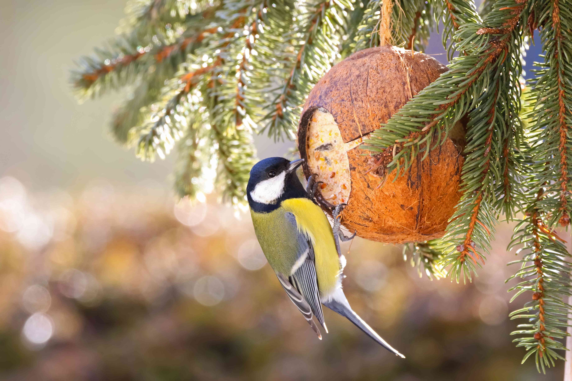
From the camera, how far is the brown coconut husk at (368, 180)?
0.289 m
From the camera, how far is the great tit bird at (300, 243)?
0.382 m
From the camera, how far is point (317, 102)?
0.302 m
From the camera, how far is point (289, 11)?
0.349 m
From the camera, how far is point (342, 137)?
0.295 m
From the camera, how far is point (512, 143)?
0.265 m
